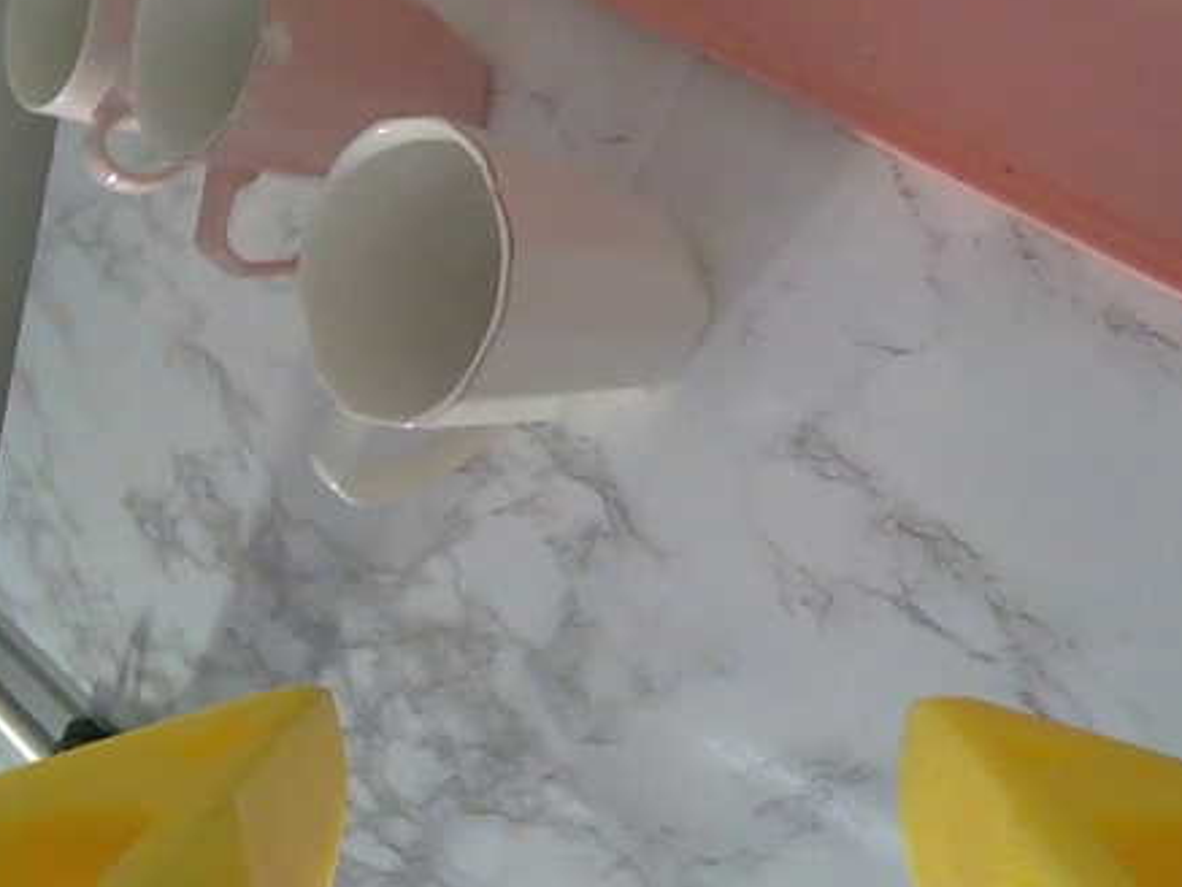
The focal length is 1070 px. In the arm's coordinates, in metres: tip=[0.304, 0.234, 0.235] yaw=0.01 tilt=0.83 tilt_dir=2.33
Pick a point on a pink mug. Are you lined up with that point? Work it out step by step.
Pink mug: pixel (296, 68)
Spot straight below the gripper: (1154, 574)
Error right in the picture: about -0.221 m
Error up in the picture: about 0.155 m
Picture right, in the arm's axes = (cos(yaw), sin(yaw)) = (cos(0.01), sin(0.01)) = (1.000, 0.010)
Picture up, in the arm's axes = (-sin(yaw), cos(yaw)) = (-0.010, 1.000)
Move = error right * picture right + error up * picture up = -0.221 * (1.000, 0.010) + 0.155 * (-0.010, 1.000) = (-0.223, 0.153) m
Goal = tip + move = (0.304, 0.234) + (-0.223, 0.153) = (0.081, 0.387) m
Length of the move = sqrt((-0.223)^2 + 0.153^2) = 0.270 m
Lined up (within 0.02 m)? 0.270 >= 0.02, so no
